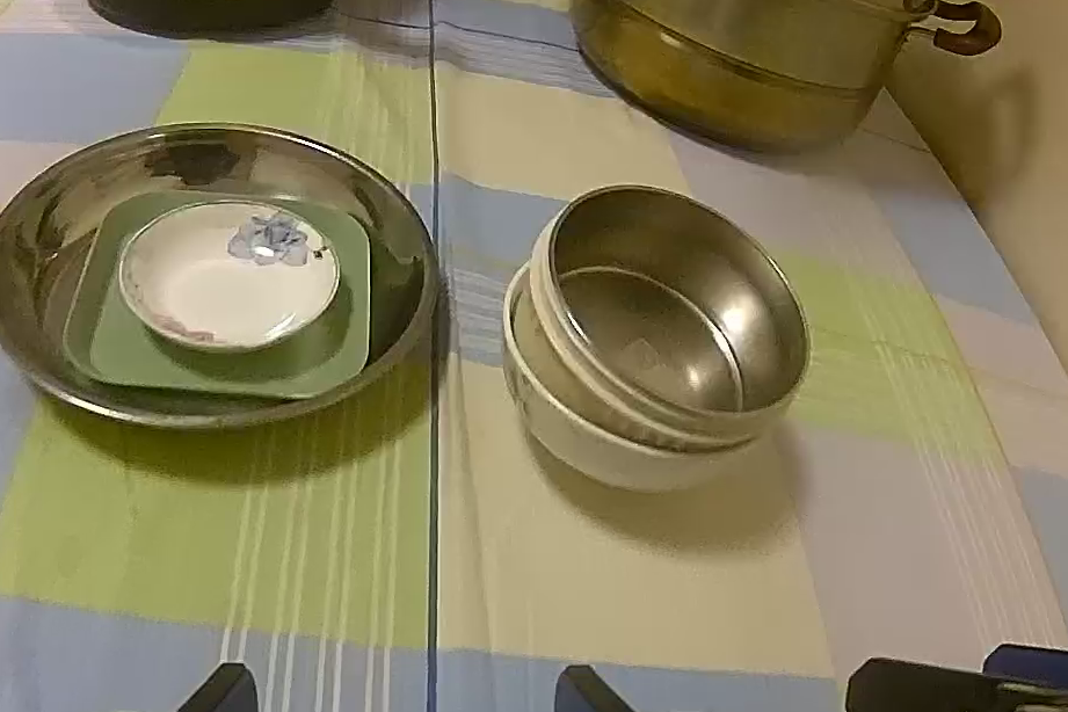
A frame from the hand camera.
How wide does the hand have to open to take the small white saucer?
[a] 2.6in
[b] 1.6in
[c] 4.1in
c
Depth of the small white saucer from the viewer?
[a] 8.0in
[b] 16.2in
b
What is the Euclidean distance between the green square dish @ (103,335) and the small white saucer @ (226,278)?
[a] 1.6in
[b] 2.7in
b
